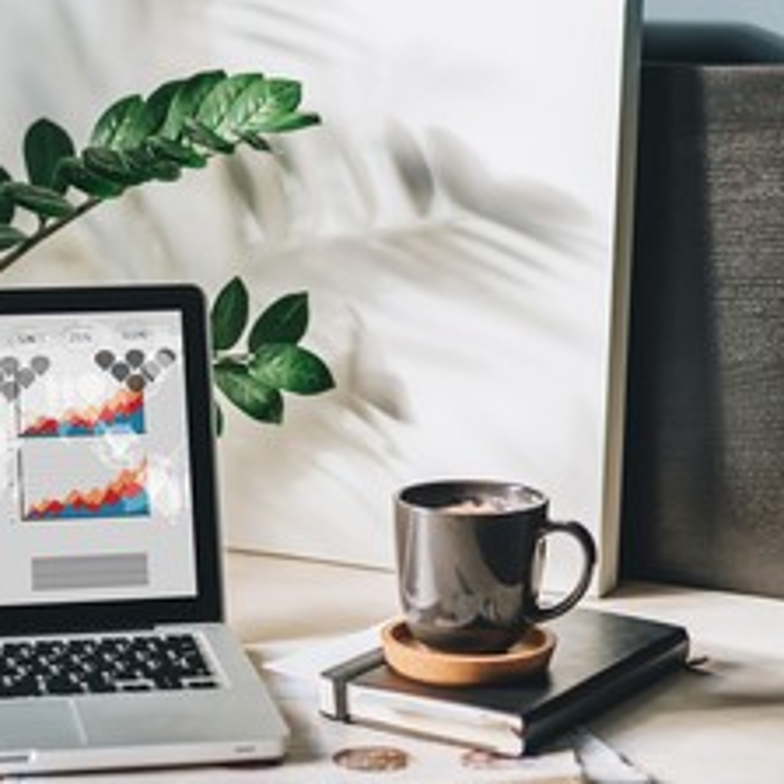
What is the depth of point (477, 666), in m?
1.229
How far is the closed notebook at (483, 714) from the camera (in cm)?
122.8
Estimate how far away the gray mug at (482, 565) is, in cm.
123.5
